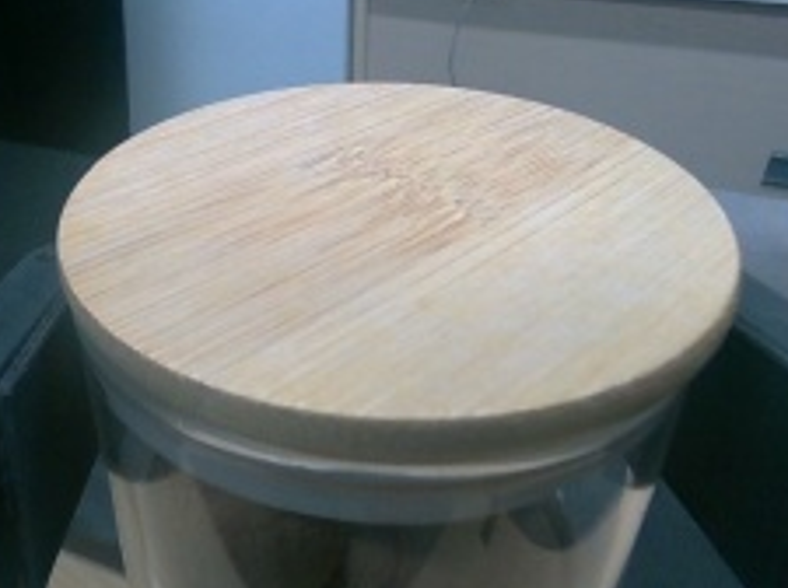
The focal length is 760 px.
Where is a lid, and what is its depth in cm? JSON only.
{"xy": [397, 274], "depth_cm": 6.5}
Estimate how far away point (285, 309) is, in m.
0.061
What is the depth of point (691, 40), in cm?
130.5
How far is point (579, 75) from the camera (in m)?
1.409
